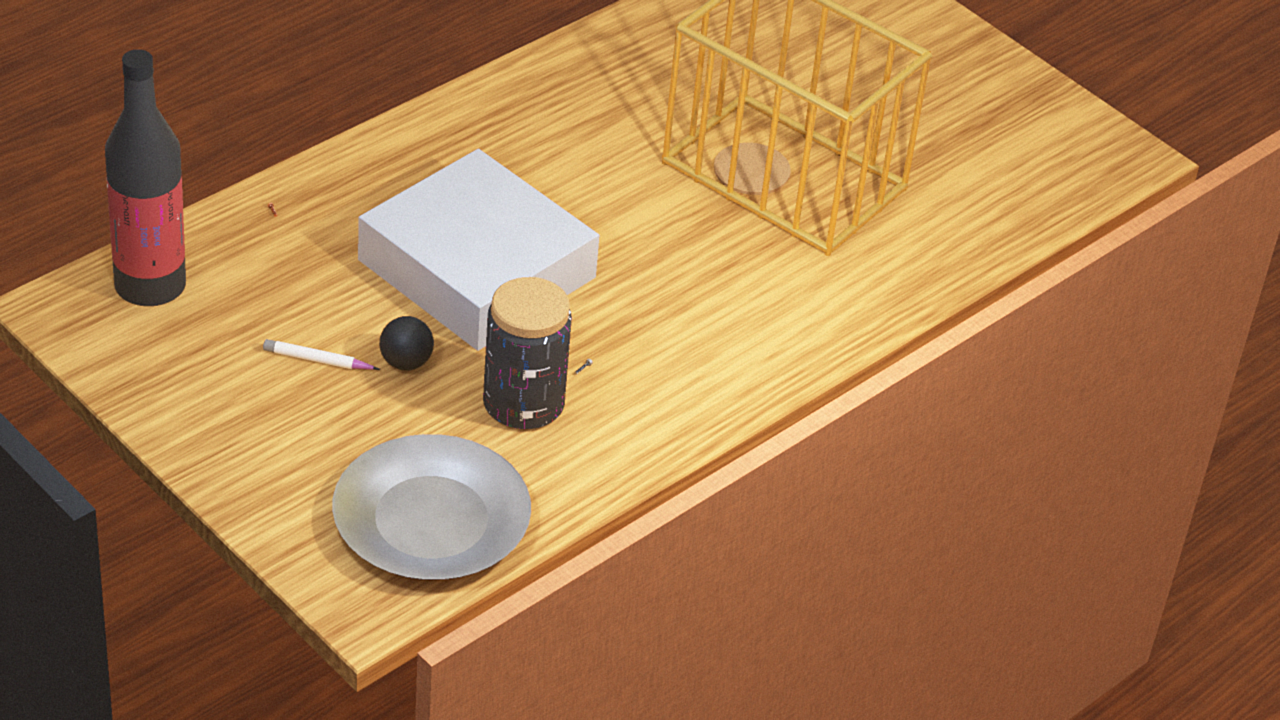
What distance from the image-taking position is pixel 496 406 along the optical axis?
292.5cm

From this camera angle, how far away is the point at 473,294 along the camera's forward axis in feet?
9.80

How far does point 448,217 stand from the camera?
3.07 metres

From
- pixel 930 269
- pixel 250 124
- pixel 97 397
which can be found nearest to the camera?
pixel 97 397

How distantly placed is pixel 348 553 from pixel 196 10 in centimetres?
207.9

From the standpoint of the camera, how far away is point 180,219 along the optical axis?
2.98 meters

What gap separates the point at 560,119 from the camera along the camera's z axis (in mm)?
3306

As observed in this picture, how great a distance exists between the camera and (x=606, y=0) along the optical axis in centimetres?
478.8

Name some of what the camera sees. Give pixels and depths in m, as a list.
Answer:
- box (473, 242): 3.047 m
- ball (406, 343): 2.950 m

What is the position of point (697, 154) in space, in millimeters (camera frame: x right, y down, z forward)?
(64, -230, 3217)

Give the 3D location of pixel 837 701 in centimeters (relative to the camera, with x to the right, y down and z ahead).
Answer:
(22.0, 38.0, 319.6)

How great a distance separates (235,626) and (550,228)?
94.1 centimetres

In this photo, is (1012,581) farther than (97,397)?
Yes

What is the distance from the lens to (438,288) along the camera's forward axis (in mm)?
3016

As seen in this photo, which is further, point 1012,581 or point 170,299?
point 1012,581

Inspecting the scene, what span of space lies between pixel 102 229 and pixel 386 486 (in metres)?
1.56

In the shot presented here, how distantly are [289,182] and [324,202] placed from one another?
0.05 meters

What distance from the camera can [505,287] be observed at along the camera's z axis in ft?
9.45
